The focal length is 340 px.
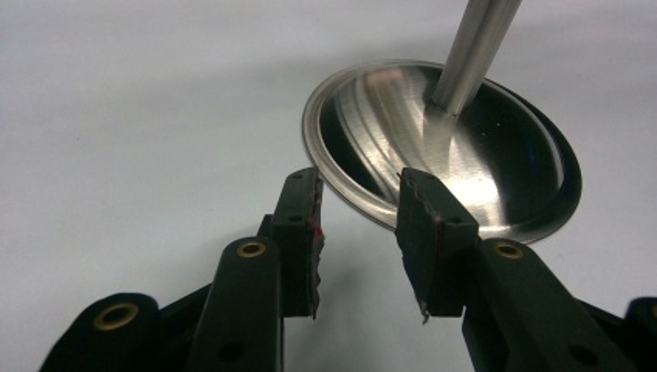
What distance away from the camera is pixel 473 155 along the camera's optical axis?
168 millimetres

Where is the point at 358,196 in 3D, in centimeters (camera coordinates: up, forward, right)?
(-0.4, 14.7, 1.3)

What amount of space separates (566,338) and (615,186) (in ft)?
0.551

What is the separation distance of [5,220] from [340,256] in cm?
12.9

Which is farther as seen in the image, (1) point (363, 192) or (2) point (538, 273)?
(1) point (363, 192)

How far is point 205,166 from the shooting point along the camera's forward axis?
0.155m

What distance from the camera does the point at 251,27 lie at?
0.251 m

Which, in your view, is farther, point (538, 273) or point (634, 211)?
point (634, 211)

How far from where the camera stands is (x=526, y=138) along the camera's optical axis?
0.180 metres

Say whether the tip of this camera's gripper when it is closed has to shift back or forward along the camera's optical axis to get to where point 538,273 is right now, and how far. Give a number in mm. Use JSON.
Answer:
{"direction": "back", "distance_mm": 50}

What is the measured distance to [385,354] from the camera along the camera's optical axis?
10.8 cm

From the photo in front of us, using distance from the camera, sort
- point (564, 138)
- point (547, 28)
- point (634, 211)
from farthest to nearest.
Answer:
point (547, 28) > point (564, 138) > point (634, 211)

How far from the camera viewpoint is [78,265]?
11.9cm

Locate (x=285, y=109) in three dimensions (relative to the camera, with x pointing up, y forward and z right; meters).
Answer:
(0.043, 0.189, -0.024)

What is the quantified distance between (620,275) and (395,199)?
3.74 inches

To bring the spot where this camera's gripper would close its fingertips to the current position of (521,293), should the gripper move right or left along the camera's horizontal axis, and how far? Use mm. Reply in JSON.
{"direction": "right", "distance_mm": 23}

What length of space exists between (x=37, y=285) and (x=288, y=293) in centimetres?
9.7

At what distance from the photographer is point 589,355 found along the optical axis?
4.5 centimetres

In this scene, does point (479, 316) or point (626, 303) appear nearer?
point (479, 316)

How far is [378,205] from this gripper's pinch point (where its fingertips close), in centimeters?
3.5

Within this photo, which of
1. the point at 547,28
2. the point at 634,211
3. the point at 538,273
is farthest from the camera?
the point at 547,28

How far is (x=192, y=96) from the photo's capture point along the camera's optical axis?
0.621 feet

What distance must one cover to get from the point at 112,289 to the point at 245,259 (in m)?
0.077

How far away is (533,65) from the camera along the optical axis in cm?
25.1

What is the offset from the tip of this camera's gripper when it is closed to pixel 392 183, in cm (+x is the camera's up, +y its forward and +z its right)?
(0.3, 4.2, 1.9)

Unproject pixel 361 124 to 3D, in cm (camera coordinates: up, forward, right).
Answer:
(3.3, 17.8, 1.8)

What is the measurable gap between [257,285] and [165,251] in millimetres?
81
